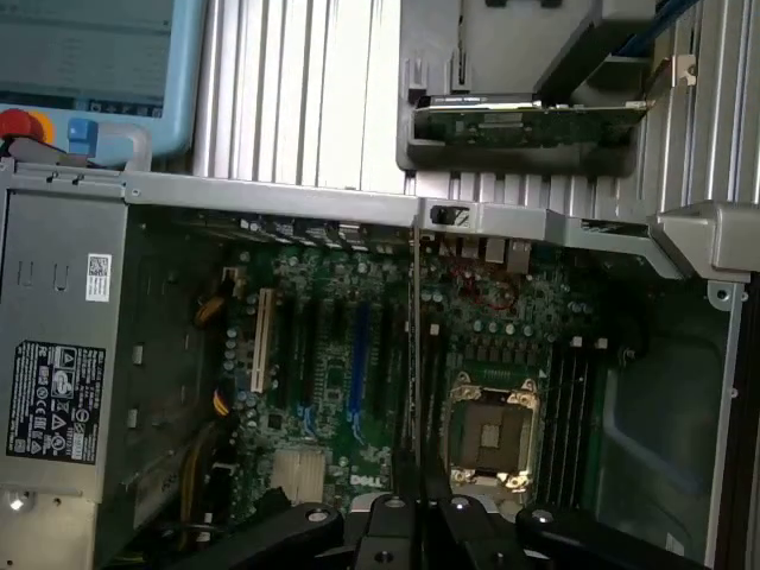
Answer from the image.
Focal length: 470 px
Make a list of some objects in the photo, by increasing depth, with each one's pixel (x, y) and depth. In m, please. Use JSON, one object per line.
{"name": "green computer motherboard", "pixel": [317, 343], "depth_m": 0.397}
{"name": "open metal computer case", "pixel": [396, 130], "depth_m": 0.409}

